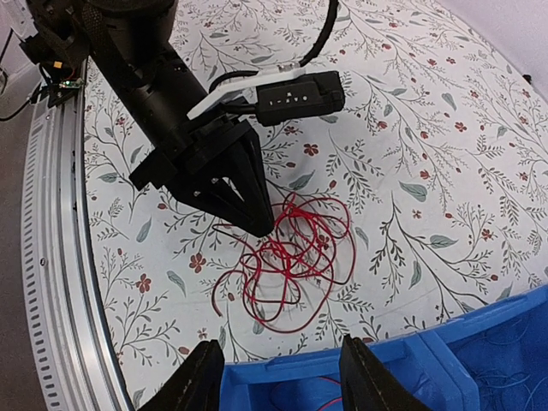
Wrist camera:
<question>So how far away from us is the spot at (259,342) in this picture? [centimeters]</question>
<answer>roughly 24.0 cm</answer>
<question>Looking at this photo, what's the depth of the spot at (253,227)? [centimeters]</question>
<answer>roughly 23.0 cm</answer>
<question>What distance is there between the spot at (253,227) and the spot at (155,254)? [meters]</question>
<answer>roughly 0.124 m</answer>
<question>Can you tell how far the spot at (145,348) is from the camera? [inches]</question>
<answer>roughly 9.6 in</answer>
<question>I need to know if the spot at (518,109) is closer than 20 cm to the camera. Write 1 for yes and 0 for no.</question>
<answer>0</answer>
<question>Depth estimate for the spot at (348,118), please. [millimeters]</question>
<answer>roughly 328 mm</answer>
